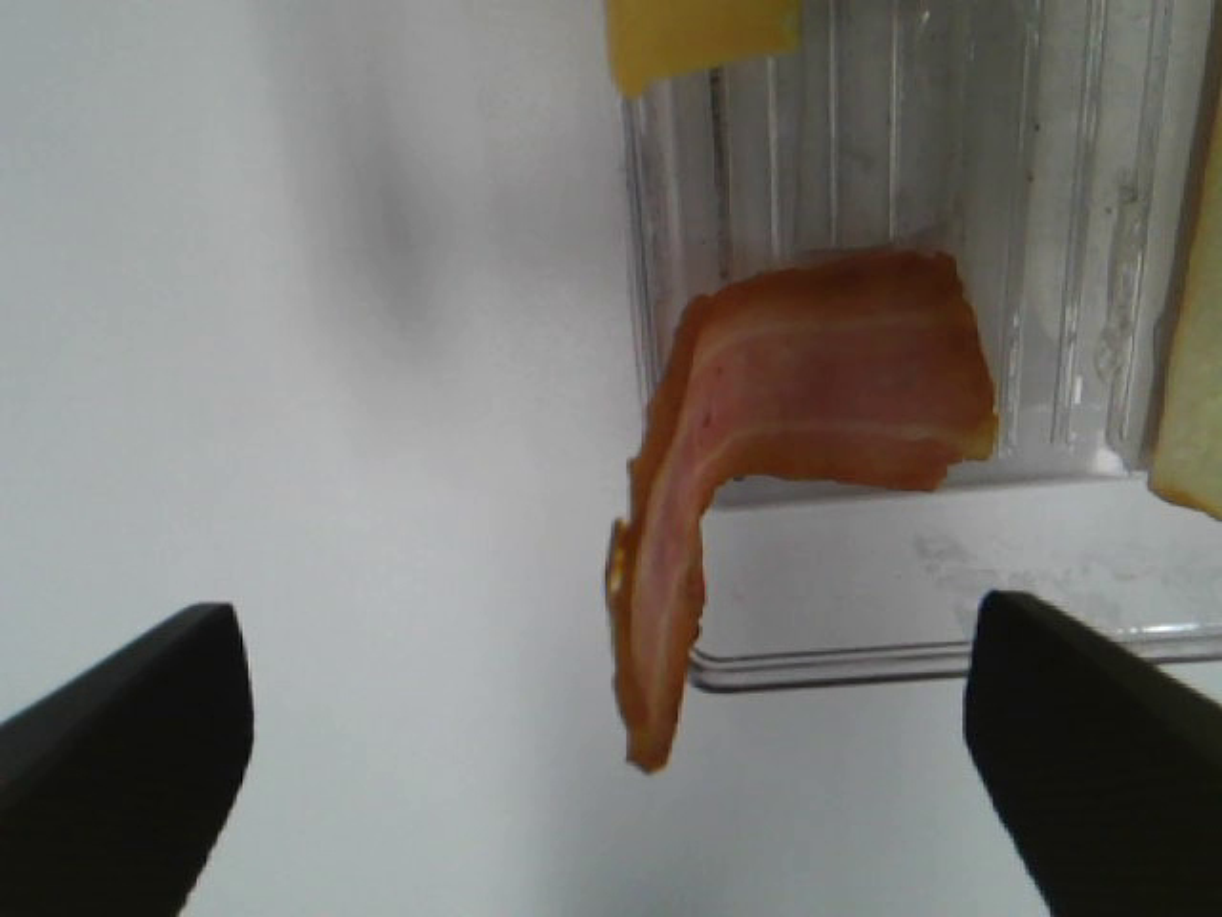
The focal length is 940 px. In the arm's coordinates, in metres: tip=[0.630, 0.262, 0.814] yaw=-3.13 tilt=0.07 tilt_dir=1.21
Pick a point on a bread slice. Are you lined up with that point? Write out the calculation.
Bread slice: pixel (1186, 476)
Going straight down, the gripper lands at: (606, 664)
Error right in the picture ≈ 0.112 m
Error up in the picture ≈ -0.005 m (measured in the arm's xy plane; from this camera angle, the point appears above the landing spot)
Picture right, in the arm's axes = (cos(yaw), sin(yaw)) = (cos(-3.13), sin(-3.13)) = (-1.000, -0.012)
Picture up, in the arm's axes = (-sin(yaw), cos(yaw)) = (0.012, -1.000)
Move = error right · picture right + error up · picture up = 0.112 · (-1.000, -0.012) + (-0.005) · (0.012, -1.000) = (-0.112, 0.004) m
Target = tip + move = (0.630, 0.262) + (-0.112, 0.004) = (0.518, 0.266) m
Length of the move = √((-0.112)² + 0.004²) = 0.112 m
Lined up (within 0.02 m)? 0.112 ≥ 0.02, so no
